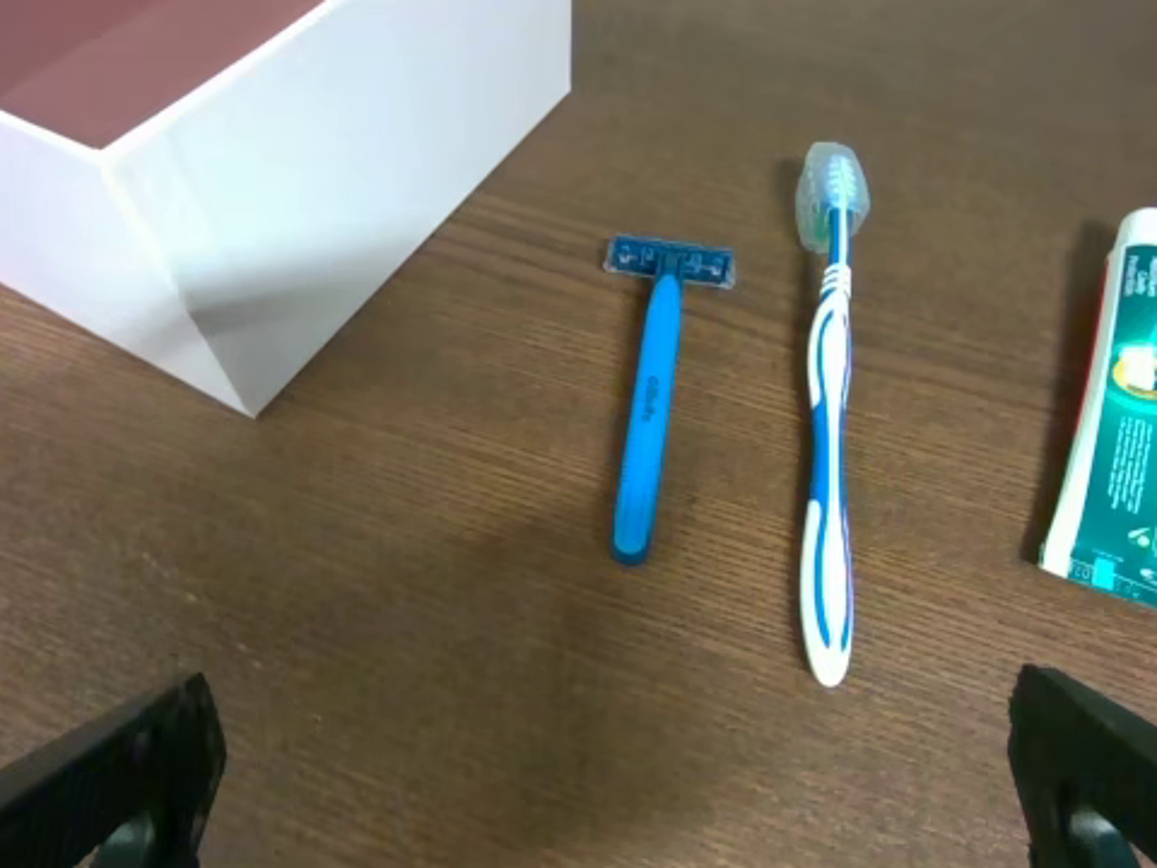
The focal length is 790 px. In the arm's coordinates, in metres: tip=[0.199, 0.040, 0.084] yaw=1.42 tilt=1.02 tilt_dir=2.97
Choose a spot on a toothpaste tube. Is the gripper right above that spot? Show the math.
Toothpaste tube: at (1109, 534)
Spot straight below the gripper: (576, 828)
Gap right in the picture ≈ 0.142 m
Gap up in the picture ≈ 0.072 m
Picture right, in the arm's axes = (cos(yaw), sin(yaw)) = (cos(1.42), sin(1.42)) = (0.150, 0.989)
Picture up, in the arm's axes = (-sin(yaw), cos(yaw)) = (-0.989, 0.150)
Move = gap right · picture right + gap up · picture up = 0.142 · (0.150, 0.989) + 0.072 · (-0.989, 0.150) = (-0.050, 0.151) m
New position = tip + move = (0.199, 0.040) + (-0.050, 0.151) = (0.149, 0.191) m
Distance to move = √((-0.050)² + 0.151²) = 0.159 m
Lined up (within 0.02 m)? 0.159 ≥ 0.02, so no
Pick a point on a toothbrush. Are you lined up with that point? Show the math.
Toothbrush: at (835, 194)
Spot straight below the gripper: (576, 828)
Gap right in the picture ≈ 0.082 m
Gap up in the picture ≈ 0.190 m
Picture right, in the arm's axes = (cos(yaw), sin(yaw)) = (cos(1.42), sin(1.42)) = (0.150, 0.989)
Picture up, in the arm's axes = (-sin(yaw), cos(yaw)) = (-0.989, 0.150)
Move = gap right · picture right + gap up · picture up = 0.082 · (0.150, 0.989) + 0.190 · (-0.989, 0.150) = (-0.176, 0.110) m
New position = tip + move = (0.199, 0.040) + (-0.176, 0.110) = (0.023, 0.150) m
Distance to move = √((-0.176)² + 0.110²) = 0.208 m
Lined up (within 0.02 m)? 0.208 ≥ 0.02, so no
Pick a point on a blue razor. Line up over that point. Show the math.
Blue razor: at (676, 264)
Spot straight below the gripper: (576, 828)
Gap right in the picture ≈ 0.029 m
Gap up in the picture ≈ 0.168 m
Picture right, in the arm's axes = (cos(yaw), sin(yaw)) = (cos(1.42), sin(1.42)) = (0.150, 0.989)
Picture up, in the arm's axes = (-sin(yaw), cos(yaw)) = (-0.989, 0.150)
Move = gap right · picture right + gap up · picture up = 0.029 · (0.150, 0.989) + 0.168 · (-0.989, 0.150) = (-0.162, 0.054) m
New position = tip + move = (0.199, 0.040) + (-0.162, 0.054) = (0.037, 0.094) m
Distance to move = √((-0.162)² + 0.054²) = 0.171 m
Lined up before the move (within 0.02 m)? 0.171 ≥ 0.02, so no
